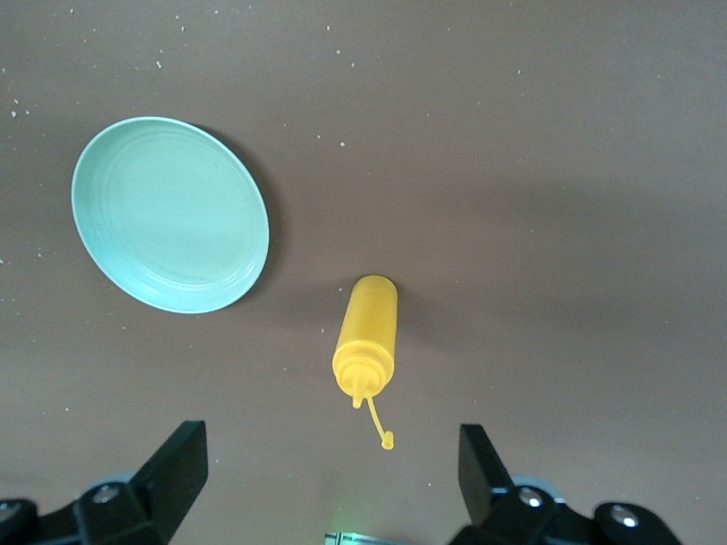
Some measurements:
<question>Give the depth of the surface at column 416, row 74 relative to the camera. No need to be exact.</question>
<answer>It's roughly 15 inches from the lens.</answer>
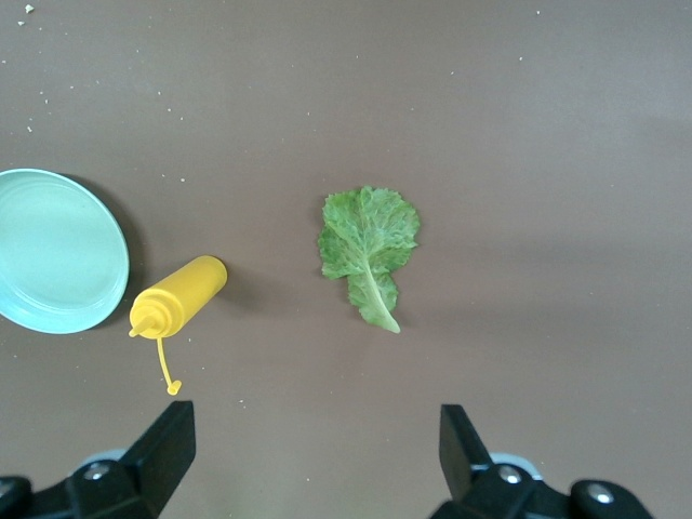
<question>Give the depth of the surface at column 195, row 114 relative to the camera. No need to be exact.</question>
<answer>It's roughly 18 inches from the lens.</answer>
